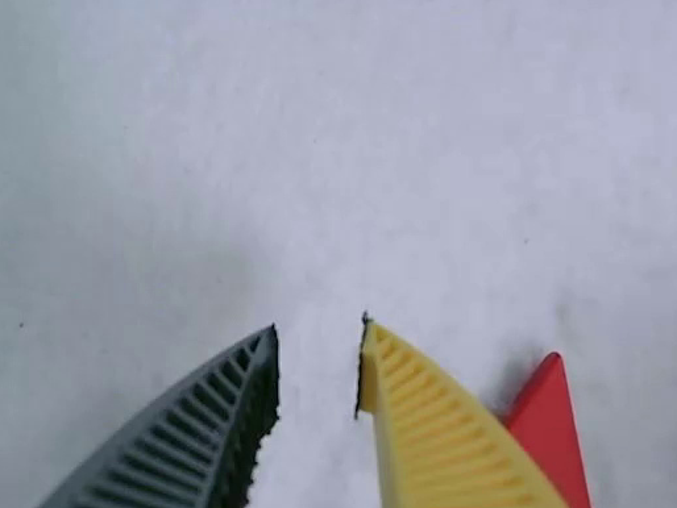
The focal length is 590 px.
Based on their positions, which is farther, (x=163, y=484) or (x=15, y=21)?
(x=15, y=21)

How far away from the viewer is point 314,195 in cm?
17.6

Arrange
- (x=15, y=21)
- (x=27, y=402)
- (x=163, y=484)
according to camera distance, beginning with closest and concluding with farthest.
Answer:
(x=163, y=484) < (x=27, y=402) < (x=15, y=21)

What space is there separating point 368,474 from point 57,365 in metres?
0.090

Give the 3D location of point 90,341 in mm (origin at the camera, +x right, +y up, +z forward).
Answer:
(-69, -24, 164)

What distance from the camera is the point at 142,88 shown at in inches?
7.08

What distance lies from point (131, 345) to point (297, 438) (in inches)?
2.07

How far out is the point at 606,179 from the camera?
0.599 ft

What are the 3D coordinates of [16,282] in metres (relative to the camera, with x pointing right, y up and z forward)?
(-0.091, -0.008, 0.166)

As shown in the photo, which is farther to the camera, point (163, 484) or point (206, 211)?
point (206, 211)

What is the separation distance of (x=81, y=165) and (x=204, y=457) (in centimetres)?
11.5

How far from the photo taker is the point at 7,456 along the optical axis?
0.513 ft

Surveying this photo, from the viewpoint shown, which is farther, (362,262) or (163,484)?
(362,262)

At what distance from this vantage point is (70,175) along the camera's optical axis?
0.567 ft

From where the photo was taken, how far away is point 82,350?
0.163m

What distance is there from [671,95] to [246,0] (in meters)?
0.137

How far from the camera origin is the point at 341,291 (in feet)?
0.560

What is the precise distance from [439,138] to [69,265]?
0.115 m

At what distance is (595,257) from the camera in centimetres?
17.7

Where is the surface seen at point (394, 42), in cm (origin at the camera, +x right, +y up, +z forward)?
(1.8, 6.7, 18.8)

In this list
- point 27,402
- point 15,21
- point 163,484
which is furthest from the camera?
point 15,21

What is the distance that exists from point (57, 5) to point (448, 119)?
0.128 m

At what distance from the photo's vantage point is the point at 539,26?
192 millimetres
